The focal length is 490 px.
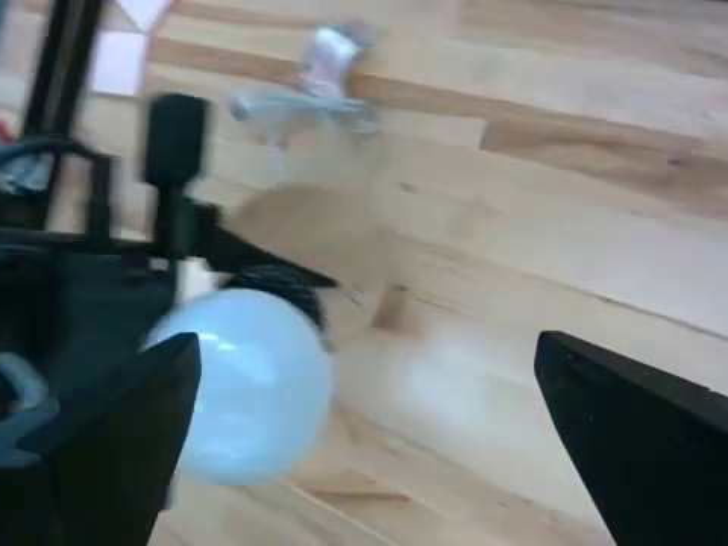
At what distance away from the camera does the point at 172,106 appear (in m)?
0.203

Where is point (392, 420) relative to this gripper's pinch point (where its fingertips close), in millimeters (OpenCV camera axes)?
(21, 121, 362)

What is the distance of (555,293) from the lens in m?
0.427

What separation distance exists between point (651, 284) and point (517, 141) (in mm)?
160

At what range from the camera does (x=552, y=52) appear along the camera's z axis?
43.4 centimetres

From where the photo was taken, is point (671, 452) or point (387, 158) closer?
point (671, 452)

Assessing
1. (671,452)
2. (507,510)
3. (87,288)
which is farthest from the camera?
(507,510)

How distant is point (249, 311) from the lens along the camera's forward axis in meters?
0.174

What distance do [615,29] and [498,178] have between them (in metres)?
0.150

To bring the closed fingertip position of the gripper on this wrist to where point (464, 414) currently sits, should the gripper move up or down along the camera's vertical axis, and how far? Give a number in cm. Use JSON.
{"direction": "down", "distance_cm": 10.9}

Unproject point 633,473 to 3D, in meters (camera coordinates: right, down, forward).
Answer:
(0.043, 0.032, 0.082)

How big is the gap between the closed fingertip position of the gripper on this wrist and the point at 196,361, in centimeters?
4.1

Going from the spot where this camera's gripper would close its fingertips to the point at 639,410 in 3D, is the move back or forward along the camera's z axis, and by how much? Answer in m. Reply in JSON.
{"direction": "back", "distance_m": 0.030}

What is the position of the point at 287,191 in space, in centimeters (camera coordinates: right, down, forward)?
(-8.1, -8.5, 51.6)

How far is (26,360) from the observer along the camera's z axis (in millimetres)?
169

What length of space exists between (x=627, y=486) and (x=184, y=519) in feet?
1.896

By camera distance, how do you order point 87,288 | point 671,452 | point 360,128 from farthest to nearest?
point 360,128, point 87,288, point 671,452

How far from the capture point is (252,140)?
536mm

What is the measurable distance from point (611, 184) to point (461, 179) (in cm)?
12.2

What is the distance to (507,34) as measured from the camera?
17.62 inches

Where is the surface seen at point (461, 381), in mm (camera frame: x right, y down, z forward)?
(87, 98, 451)

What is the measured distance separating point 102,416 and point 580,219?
421 millimetres

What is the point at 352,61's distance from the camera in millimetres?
497

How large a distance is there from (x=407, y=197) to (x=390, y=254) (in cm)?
5.5

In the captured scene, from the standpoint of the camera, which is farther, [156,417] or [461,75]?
[461,75]

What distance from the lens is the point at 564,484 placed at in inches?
16.53

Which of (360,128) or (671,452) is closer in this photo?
(671,452)
